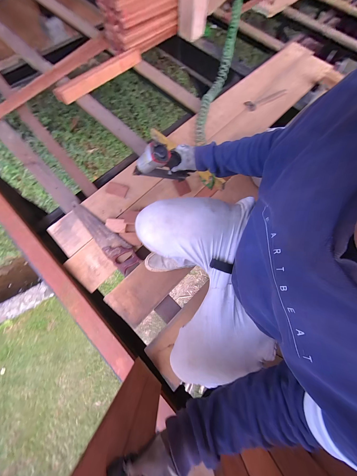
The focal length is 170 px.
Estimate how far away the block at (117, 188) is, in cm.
86.8
